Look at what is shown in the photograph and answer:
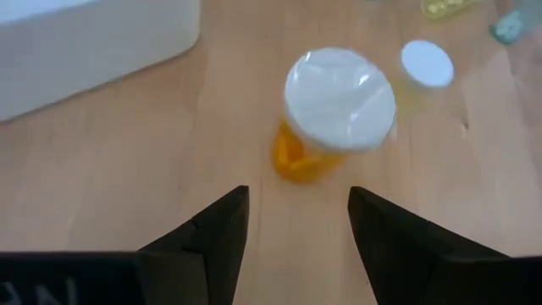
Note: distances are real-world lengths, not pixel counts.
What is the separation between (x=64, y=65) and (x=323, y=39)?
163 mm

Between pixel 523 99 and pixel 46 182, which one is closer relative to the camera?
pixel 46 182

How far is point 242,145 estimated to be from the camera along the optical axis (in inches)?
6.50

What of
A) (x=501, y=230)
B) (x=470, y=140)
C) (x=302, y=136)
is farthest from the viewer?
(x=470, y=140)

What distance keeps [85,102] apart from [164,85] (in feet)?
0.149

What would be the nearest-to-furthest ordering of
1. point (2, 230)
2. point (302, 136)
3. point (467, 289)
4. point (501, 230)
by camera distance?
point (467, 289)
point (302, 136)
point (2, 230)
point (501, 230)

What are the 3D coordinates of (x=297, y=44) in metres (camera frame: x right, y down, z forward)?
(0.017, -0.080, 0.198)

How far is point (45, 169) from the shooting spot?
0.144 metres

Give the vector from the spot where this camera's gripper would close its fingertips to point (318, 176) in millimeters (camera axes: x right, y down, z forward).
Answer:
(16, -7, 47)

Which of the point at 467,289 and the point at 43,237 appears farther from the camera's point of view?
the point at 43,237

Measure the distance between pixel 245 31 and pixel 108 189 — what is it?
0.446 ft

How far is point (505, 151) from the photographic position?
0.637ft

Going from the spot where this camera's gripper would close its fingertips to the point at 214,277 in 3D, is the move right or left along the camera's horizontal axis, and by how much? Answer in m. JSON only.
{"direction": "left", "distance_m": 0.026}

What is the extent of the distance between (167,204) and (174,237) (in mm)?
87

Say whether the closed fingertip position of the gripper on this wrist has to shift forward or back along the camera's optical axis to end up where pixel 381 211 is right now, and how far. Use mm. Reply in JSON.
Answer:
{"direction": "back", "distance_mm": 27}

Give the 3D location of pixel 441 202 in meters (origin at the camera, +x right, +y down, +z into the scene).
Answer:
(0.106, 0.030, 0.172)

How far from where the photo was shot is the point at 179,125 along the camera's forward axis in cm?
16.3

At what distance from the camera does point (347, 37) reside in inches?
8.20

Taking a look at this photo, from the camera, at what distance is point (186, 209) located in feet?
0.483

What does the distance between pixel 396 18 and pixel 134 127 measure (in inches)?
8.53

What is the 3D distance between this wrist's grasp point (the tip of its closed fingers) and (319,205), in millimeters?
53

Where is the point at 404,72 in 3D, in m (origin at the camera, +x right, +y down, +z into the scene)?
(0.059, -0.038, 0.124)

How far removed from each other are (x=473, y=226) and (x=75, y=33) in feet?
0.789

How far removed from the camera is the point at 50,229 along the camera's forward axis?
0.441ft

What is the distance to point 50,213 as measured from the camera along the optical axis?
0.137 m

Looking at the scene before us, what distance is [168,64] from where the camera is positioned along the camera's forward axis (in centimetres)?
17.6
